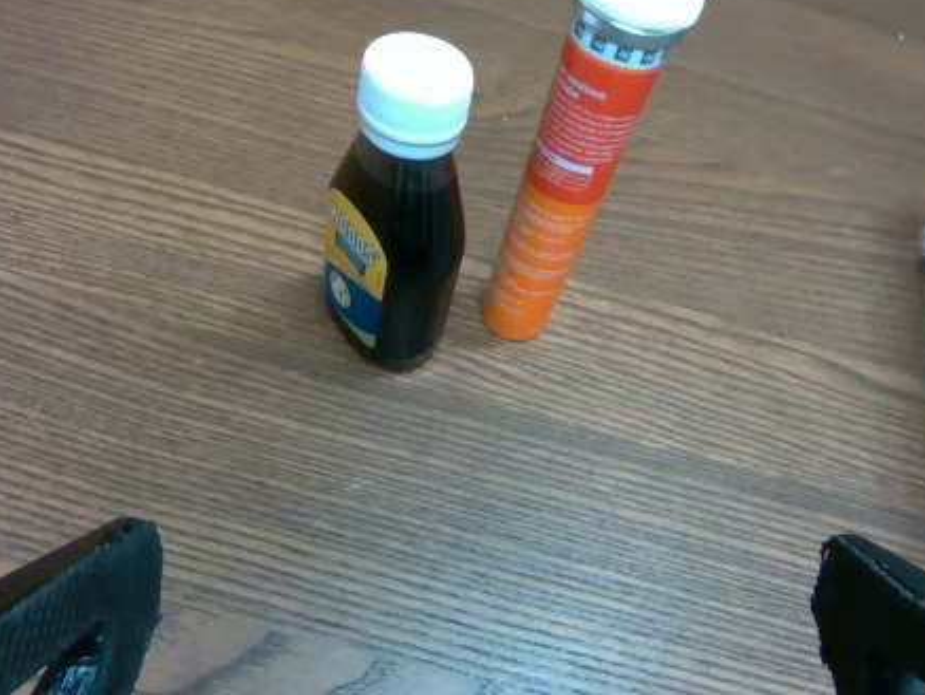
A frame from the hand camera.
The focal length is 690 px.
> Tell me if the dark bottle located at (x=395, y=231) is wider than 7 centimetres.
Nope.
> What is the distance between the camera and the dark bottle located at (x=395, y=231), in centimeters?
20.1 centimetres.
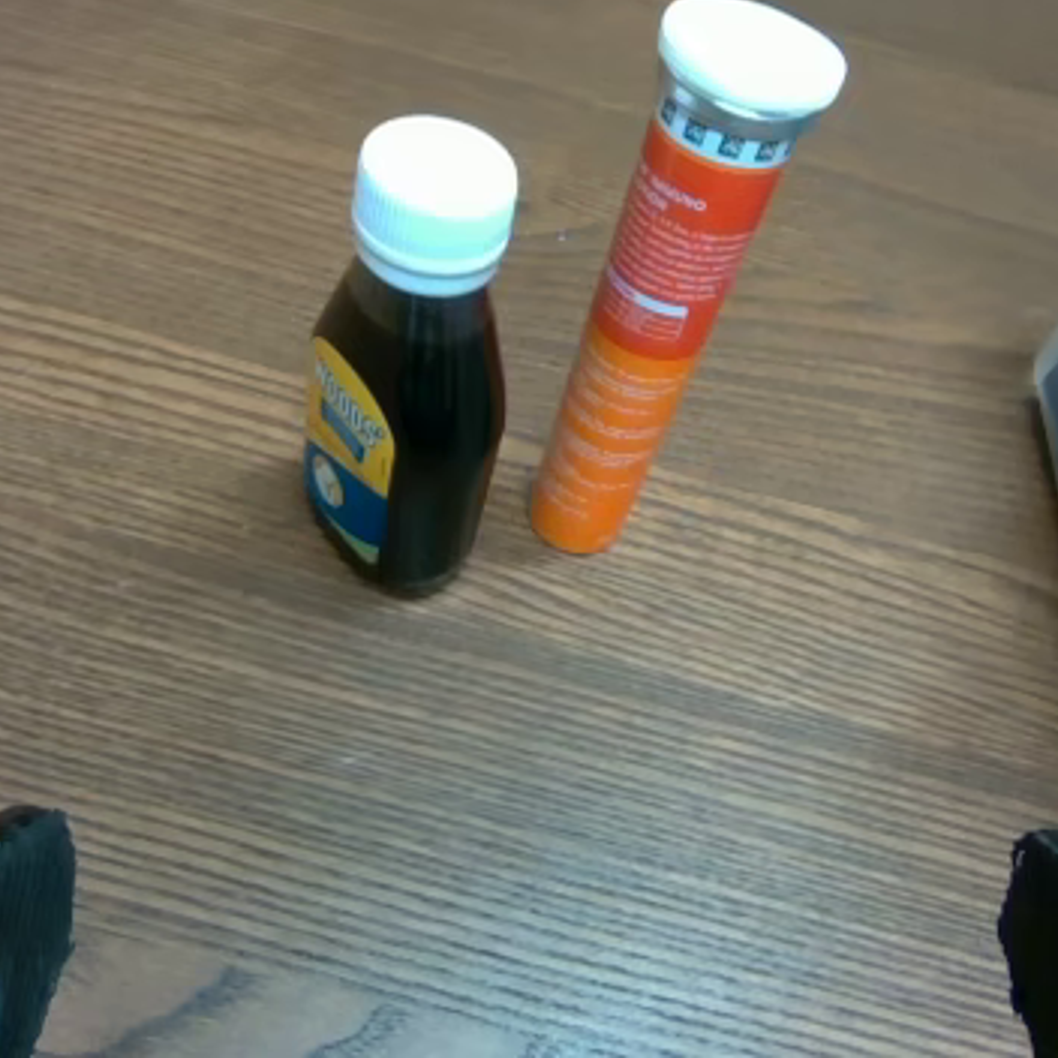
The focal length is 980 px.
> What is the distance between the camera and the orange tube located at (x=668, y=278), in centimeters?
19.9 centimetres.
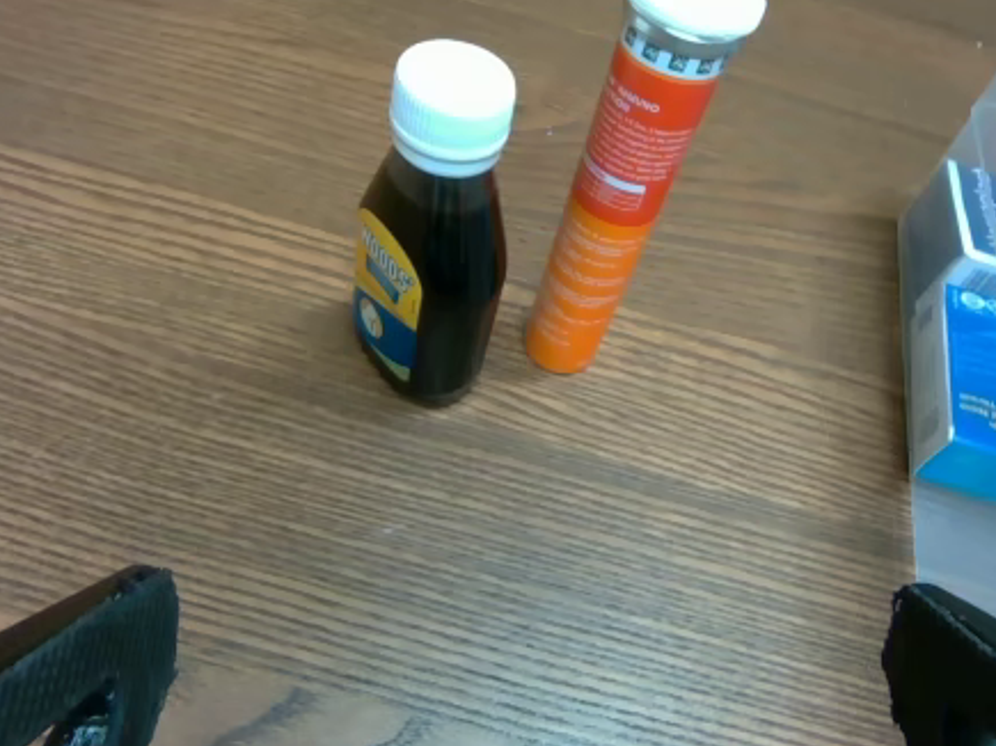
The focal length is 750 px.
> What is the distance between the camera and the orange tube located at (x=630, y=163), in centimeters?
19.9 centimetres.
